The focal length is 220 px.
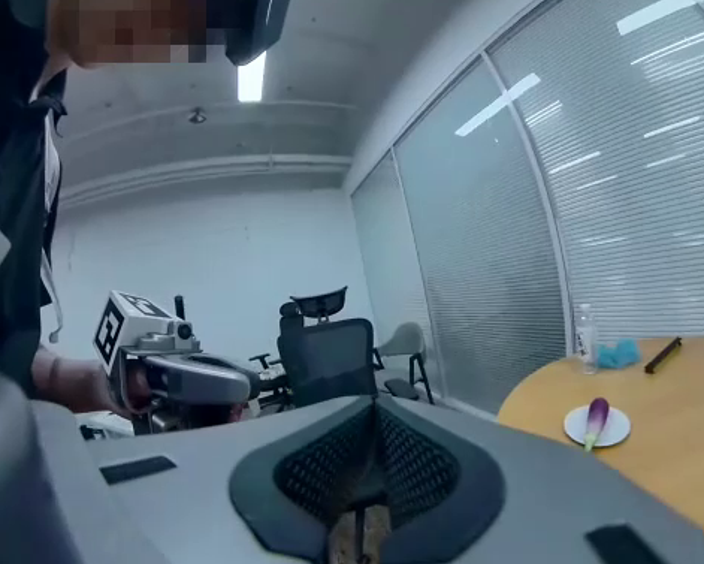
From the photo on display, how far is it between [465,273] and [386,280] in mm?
1108

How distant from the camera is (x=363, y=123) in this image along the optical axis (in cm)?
227.0

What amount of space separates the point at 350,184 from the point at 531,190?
230.9 centimetres

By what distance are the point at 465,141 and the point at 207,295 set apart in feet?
9.68

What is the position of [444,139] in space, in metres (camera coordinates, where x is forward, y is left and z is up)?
(1.341, -0.620, 0.994)

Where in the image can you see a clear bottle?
(586, 332)

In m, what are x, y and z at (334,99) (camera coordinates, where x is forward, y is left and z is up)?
(2.562, 0.293, 2.419)

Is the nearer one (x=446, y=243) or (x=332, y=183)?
(x=446, y=243)

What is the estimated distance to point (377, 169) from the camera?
2.23 m

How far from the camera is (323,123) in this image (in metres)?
2.66

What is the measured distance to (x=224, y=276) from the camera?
8.476 ft

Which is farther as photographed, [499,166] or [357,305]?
[357,305]

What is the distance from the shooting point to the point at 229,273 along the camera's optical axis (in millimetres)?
2605

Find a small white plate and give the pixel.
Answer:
(619, 431)

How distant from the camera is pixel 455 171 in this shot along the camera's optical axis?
1.33 metres

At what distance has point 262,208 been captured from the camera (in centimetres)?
279.1

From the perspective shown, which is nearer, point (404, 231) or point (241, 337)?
point (404, 231)

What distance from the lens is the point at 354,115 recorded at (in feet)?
7.95

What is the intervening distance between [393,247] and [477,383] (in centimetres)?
144.6
